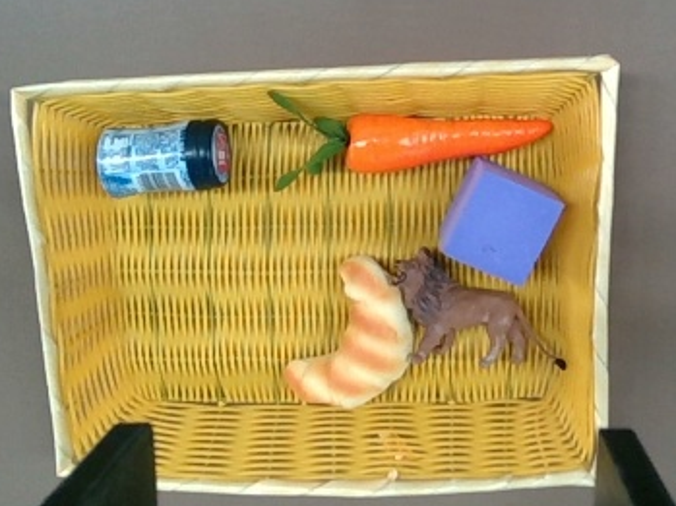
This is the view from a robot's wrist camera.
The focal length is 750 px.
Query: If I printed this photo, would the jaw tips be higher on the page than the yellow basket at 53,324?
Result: no
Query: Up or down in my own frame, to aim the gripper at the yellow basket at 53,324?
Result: down
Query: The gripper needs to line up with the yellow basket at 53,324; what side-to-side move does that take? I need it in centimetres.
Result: left by 24.5 centimetres
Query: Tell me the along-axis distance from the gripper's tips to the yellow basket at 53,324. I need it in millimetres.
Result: about 340 millimetres
